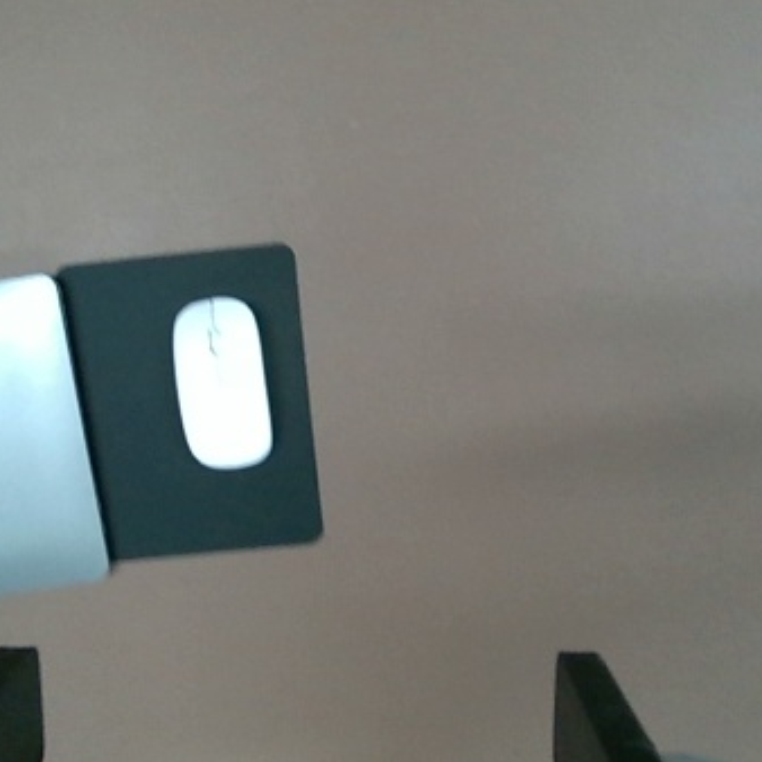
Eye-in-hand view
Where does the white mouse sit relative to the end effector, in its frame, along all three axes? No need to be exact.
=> left: 8 cm, up: 5 cm, forward: 43 cm
